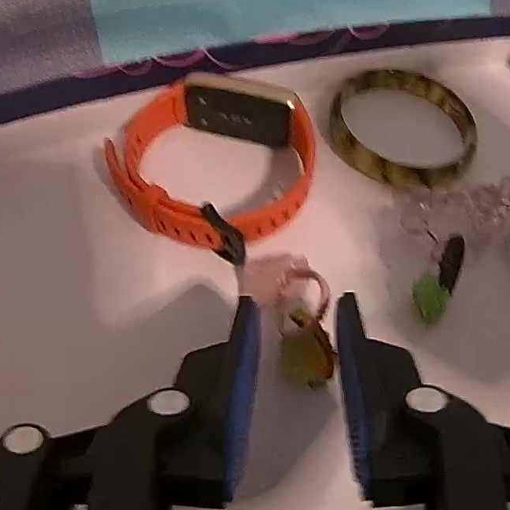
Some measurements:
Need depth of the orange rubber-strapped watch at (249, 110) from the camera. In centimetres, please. 17.1
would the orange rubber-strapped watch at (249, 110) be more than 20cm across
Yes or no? No.
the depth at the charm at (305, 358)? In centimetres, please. 12.9
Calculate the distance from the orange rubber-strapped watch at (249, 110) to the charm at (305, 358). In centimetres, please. 8.9
